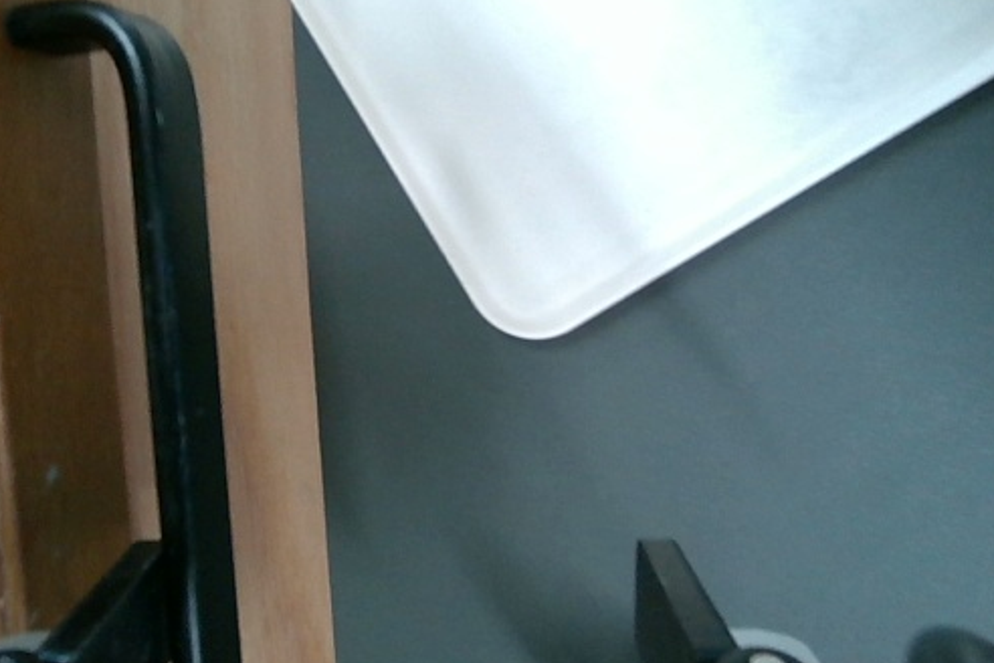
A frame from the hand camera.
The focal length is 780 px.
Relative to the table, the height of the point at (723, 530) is 0.0 cm.
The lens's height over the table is 37.1 cm.
